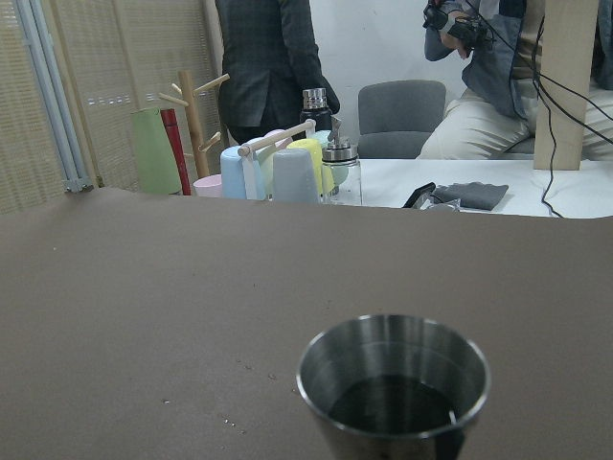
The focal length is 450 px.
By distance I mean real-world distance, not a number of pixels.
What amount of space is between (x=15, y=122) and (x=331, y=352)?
1364 mm

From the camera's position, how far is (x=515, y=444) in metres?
0.223

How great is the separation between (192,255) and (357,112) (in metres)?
2.136

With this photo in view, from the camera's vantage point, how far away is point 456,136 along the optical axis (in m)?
1.247

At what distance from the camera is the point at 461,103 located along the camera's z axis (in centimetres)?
138.0

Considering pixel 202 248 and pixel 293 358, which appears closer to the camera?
pixel 293 358

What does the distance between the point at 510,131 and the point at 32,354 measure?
4.397 feet

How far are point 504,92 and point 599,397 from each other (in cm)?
125.6

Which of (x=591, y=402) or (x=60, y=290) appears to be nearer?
(x=591, y=402)

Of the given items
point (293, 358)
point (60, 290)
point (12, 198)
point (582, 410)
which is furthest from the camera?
point (12, 198)

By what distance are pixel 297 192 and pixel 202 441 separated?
463 mm

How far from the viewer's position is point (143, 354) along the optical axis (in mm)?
327

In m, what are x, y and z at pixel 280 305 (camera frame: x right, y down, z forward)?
(-0.023, 0.060, 0.371)

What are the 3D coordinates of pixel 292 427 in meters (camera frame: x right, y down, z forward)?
(-0.008, 0.109, 0.248)

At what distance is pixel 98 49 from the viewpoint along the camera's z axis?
1.414m

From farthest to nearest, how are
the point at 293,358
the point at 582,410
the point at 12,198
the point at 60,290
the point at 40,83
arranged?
the point at 12,198 > the point at 40,83 > the point at 60,290 > the point at 293,358 > the point at 582,410

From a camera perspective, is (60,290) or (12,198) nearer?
(60,290)

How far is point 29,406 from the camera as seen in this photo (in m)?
0.285

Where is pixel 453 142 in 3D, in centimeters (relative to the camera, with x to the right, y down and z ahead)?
(40.6, -25.0, 123.6)

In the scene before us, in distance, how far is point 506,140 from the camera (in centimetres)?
132.0

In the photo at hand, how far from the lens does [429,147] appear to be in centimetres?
125.8

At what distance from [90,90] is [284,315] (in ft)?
4.268

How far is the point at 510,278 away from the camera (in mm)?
375
